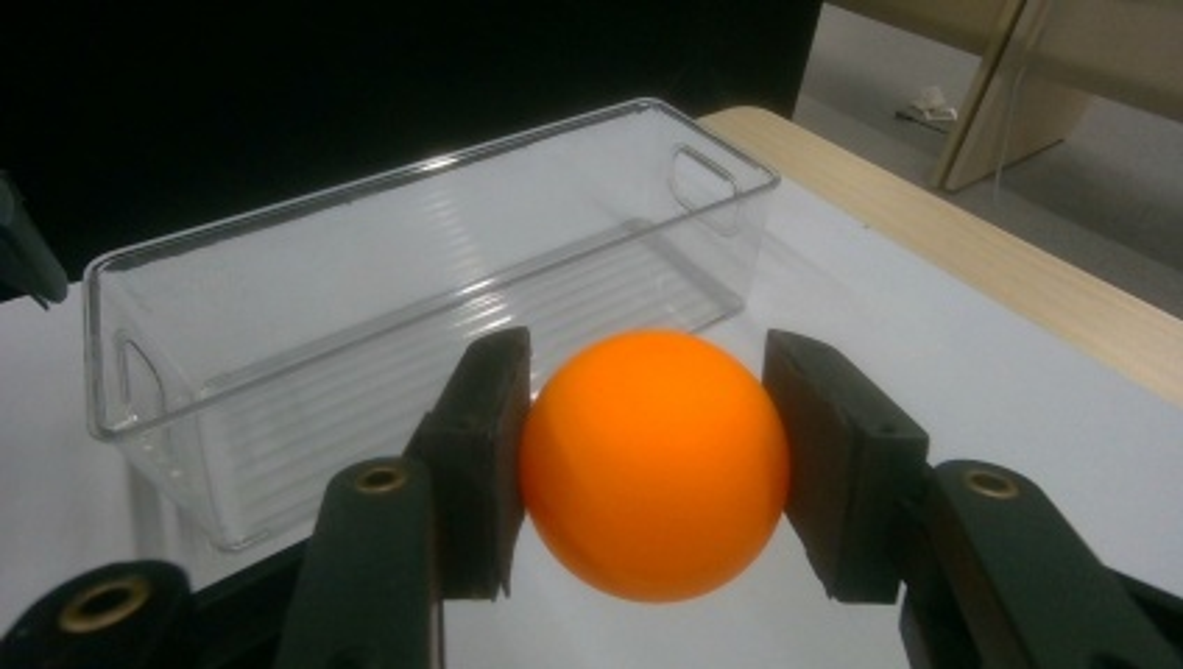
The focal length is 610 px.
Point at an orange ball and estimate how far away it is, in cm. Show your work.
Pixel: (654, 447)
Endpoints: (560, 371), (749, 560)
Apparent span = sqrt((749 - 560)**2 + (560 - 371)**2) = 267 px
Actual span ~ 3.5 cm
Depth = focal length * actual span / apparent span = 610 * 3.5 / 267 = 8.0 cm
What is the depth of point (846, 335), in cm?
29.0
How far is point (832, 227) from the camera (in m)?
0.353
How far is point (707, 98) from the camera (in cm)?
137.2
